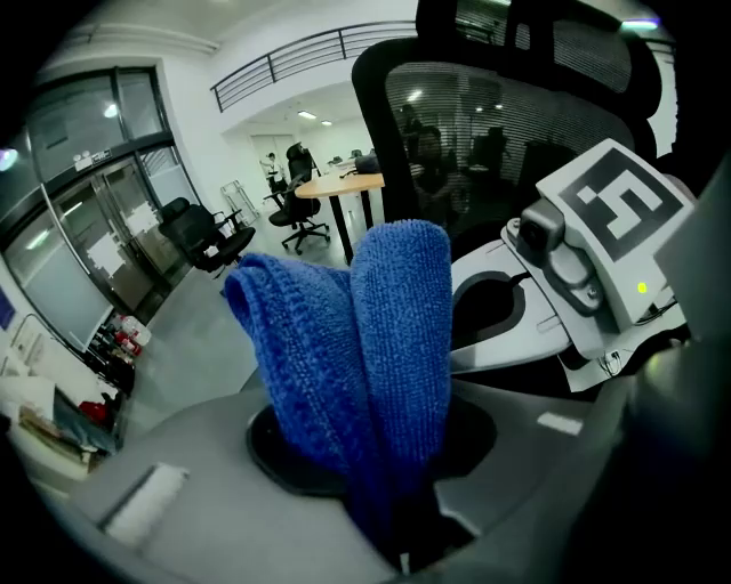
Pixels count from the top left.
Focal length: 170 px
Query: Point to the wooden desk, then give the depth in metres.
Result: 342,184, 0.97 m
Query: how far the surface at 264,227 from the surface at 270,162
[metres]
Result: 3.25 m
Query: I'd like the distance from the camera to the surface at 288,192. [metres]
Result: 1.54 m
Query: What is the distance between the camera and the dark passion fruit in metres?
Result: I don't see the dark passion fruit anywhere in the frame.
